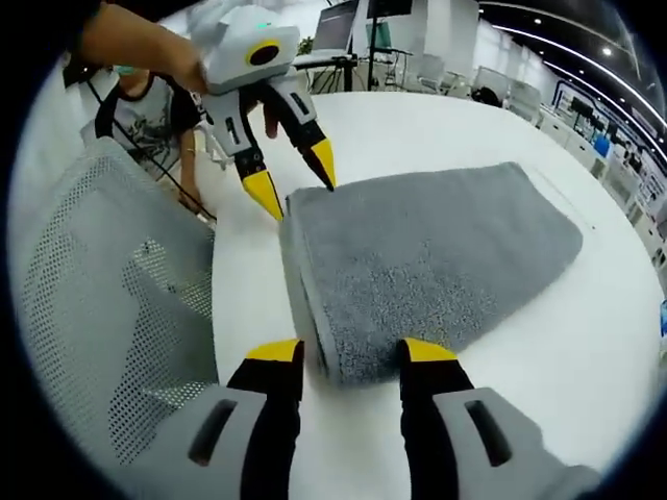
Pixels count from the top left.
Operator: Is the spot at pixel (487, 161) nearer to the point the photo was taken from than the spot at pixel (267, 297)? Format: JSON
Robot: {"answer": false}
Operator: Find the distance between the spot at pixel (405, 88) and the camera. Report lengths in millimeters. Format: JSON
Robot: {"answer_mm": 2405}
Operator: Compute the depth of the spot at pixel (307, 109) in camera coordinates. Report lengths in millimeters. Format: JSON
Robot: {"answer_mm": 181}
Operator: Measure the spot at pixel (339, 422) to the spot at pixel (440, 66), straight line. Report lengths in millimeters. Format: JSON
Robot: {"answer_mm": 3763}
Operator: Tell me how far into the scene the spot at pixel (339, 422) sits, measured from the camera. Report lengths in millimeters. Format: JSON
Robot: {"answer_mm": 104}
Operator: depth check: the spot at pixel (440, 66) vs the spot at pixel (391, 207), which is farther
Format: JSON
Robot: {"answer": "spot at pixel (440, 66)"}
